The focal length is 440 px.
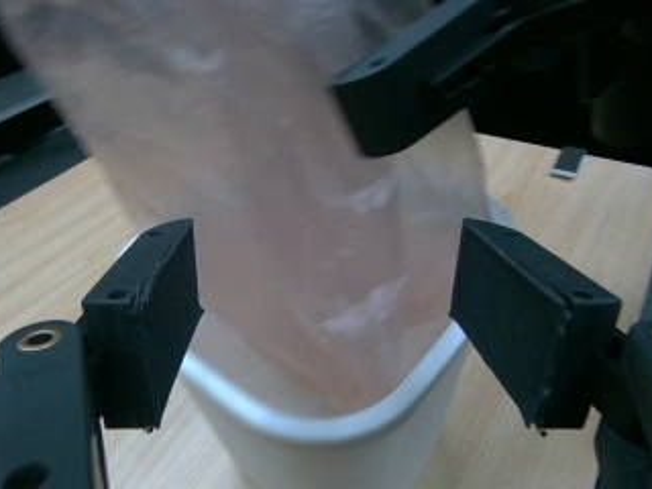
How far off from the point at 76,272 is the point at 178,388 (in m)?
0.179

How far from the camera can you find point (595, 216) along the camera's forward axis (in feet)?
1.318

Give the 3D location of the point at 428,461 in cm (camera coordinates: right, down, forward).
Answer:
(5.8, 12.3, 25.4)

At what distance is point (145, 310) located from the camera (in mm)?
70

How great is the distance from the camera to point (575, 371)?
76mm

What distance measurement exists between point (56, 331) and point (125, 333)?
0.011 m

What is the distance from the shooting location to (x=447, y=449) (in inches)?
10.22

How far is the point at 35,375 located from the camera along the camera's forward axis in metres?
0.057

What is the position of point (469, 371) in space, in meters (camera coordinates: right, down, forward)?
(0.093, 0.083, 0.296)

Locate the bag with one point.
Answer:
[267, 204]

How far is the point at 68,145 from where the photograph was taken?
1.986 meters

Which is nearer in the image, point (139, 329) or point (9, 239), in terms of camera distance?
point (139, 329)

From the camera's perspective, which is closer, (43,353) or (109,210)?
(43,353)

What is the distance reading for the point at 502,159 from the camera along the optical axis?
479 mm

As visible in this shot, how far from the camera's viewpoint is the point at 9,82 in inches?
68.70

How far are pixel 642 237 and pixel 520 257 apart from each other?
366mm

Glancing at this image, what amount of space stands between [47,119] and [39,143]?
129mm

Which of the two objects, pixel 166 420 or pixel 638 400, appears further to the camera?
pixel 166 420
